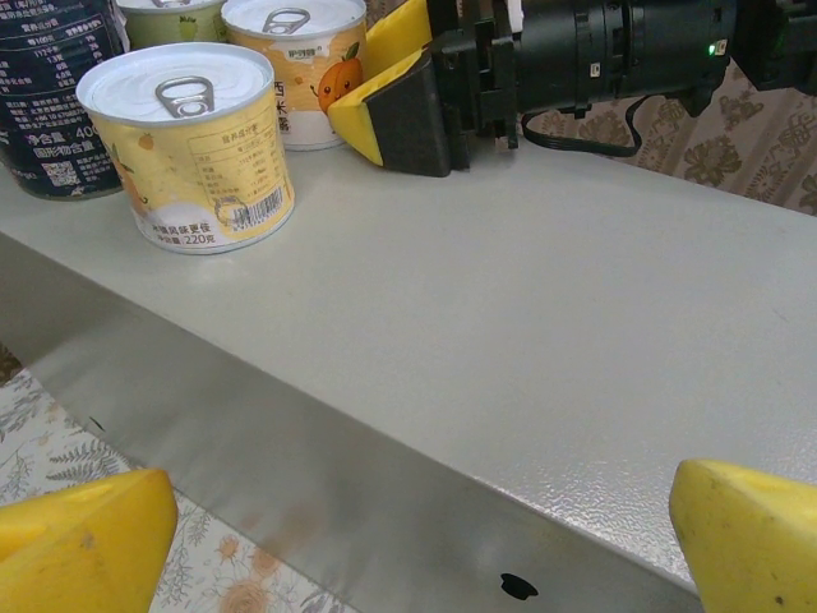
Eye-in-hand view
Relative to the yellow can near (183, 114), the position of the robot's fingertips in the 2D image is lower.
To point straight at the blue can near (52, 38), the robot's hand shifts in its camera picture up.
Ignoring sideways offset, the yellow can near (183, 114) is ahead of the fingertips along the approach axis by 4.9 inches.
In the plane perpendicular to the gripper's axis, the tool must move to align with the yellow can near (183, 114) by 3.4 inches to the left and 2.2 inches up.
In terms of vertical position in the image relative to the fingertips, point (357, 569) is further down.
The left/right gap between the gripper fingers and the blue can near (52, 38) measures 5.8 inches to the left.
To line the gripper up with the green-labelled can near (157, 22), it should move 5.3 inches to the left and 3.7 inches up.
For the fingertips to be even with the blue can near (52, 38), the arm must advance 6.1 inches.
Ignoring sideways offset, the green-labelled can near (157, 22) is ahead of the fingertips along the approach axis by 8.9 inches.
